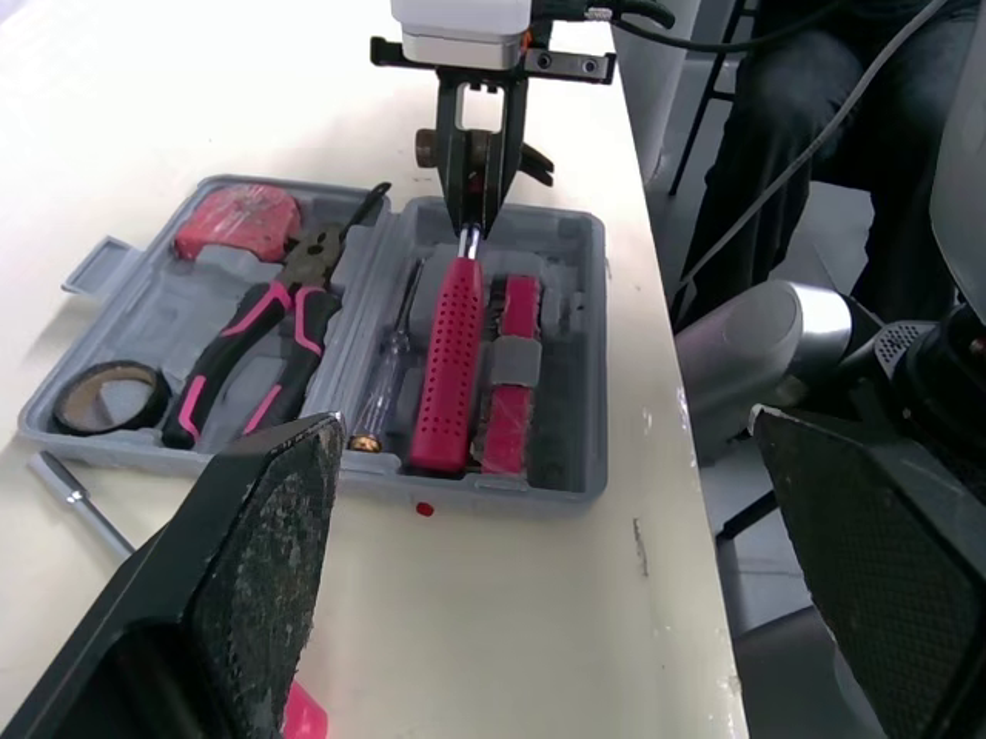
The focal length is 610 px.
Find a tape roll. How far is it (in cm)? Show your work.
Location: (103, 401)
Edge pixels: (53, 406), (168, 388)
Size in pixels = sqrt((168 - 53)**2 + (406 - 388)**2) = 116 px
Actual size ~ 4.6 cm
Depth = focal length * actual size / size in pixels = 610 * 4.6 / 116 = 24.2 cm
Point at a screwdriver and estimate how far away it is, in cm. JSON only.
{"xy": [372, 422], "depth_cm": 25.4}
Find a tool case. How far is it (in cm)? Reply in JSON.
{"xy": [170, 304], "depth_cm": 30.2}
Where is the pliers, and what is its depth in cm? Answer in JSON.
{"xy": [299, 285], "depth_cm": 30.1}
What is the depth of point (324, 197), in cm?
34.6
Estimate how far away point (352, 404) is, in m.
0.254
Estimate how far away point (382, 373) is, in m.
0.273
